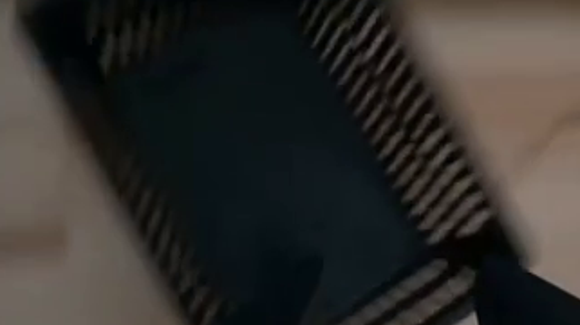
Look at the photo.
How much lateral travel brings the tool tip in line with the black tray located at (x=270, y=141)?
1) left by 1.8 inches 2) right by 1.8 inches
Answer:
1)
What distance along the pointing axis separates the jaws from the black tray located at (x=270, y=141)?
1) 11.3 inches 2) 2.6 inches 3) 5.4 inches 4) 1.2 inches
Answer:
3)
